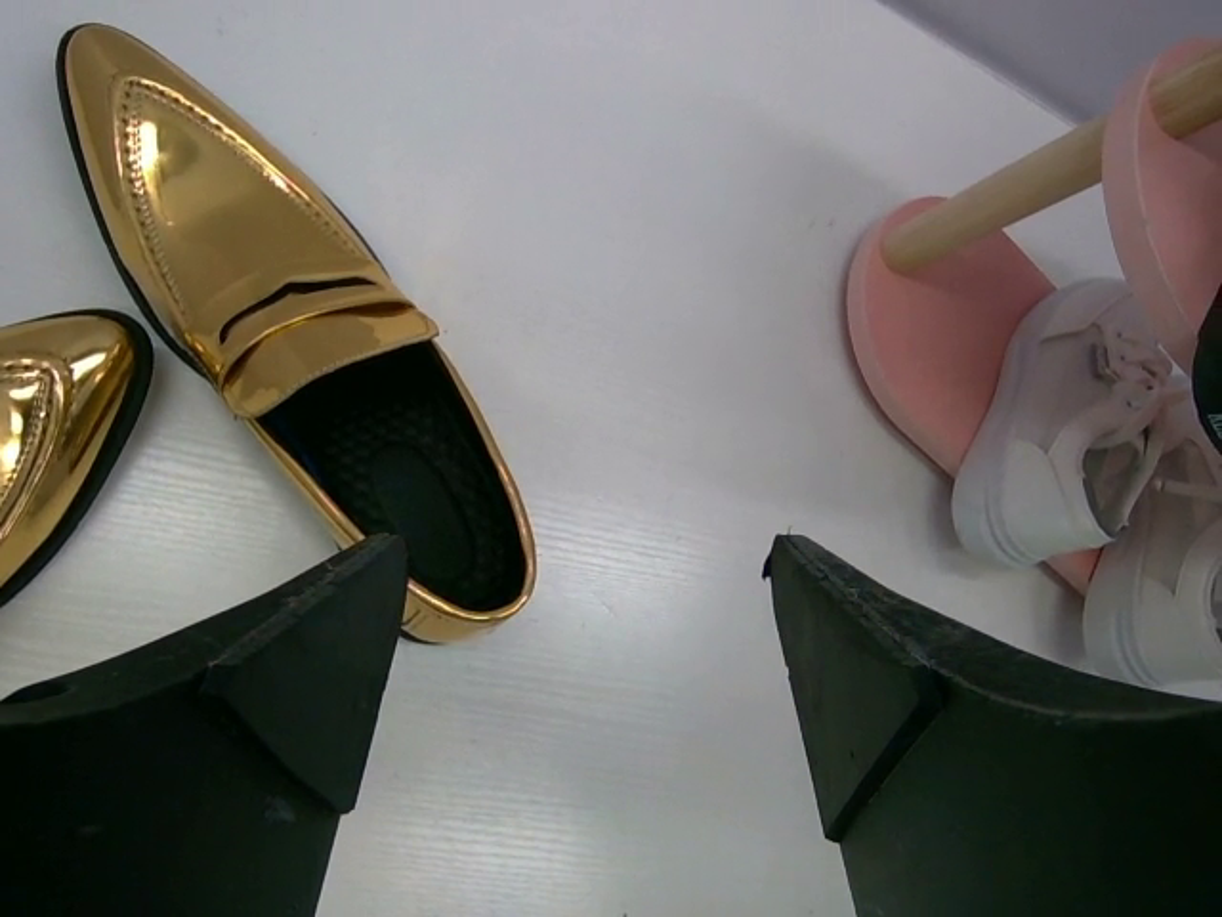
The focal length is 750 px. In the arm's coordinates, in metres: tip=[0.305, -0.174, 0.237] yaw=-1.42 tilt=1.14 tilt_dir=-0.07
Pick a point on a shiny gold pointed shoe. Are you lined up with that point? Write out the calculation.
Shiny gold pointed shoe: pixel (243, 266)
Where the gripper would land, going straight down: (396, 590)
Error right in the image ≈ -0.074 m
Error up in the image ≈ 0.118 m
Image right, in the arm's axes = (cos(yaw), sin(yaw)) = (cos(-1.42), sin(-1.42)) = (0.150, -0.989)
Image up, in the arm's axes = (-sin(yaw), cos(yaw)) = (0.989, 0.150)
Move = error right × image right + error up × image up = -0.074 × (0.150, -0.989) + 0.118 × (0.989, 0.150) = (0.106, 0.091) m
Goal = tip + move = (0.305, -0.174) + (0.106, 0.091) = (0.411, -0.083) m
Distance to move = √(0.106² + 0.091²) = 0.140 m
Lined up (within 0.02 m)? 0.140 ≥ 0.02, so no
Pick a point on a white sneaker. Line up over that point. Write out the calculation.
White sneaker: pixel (1058, 467)
Where the gripper would land, going straight down: (396, 590)
Error right in the image ≈ 0.345 m
Error up in the image ≈ 0.070 m
Image right, in the arm's axes = (cos(yaw), sin(yaw)) = (cos(-1.42), sin(-1.42)) = (0.150, -0.989)
Image up, in the arm's axes = (-sin(yaw), cos(yaw)) = (0.989, 0.150)
Move = error right × image right + error up × image up = 0.345 × (0.150, -0.989) + 0.070 × (0.989, 0.150) = (0.121, -0.331) m
Goal = tip + move = (0.305, -0.174) + (0.121, -0.331) = (0.426, -0.505) m
Distance to move = √(0.121² + (-0.331)²) = 0.352 m
Lined up before the move (within 0.02 m)? 0.352 ≥ 0.02, so no
